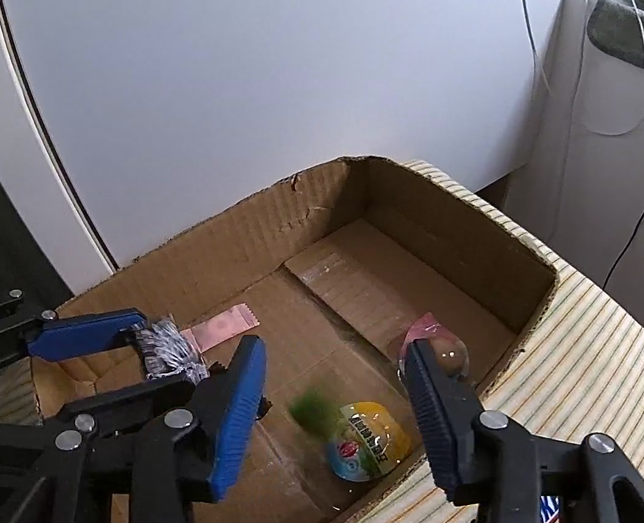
What's the depth of point (290, 163) in this frame? (Unit: cm) 31.7 cm
Point (551, 184) from point (618, 321), distance? (Unit: cm) 40.9 cm
Where along the depth axis is point (551, 184), counting from the camera? (Unit: cm) 54.7 cm
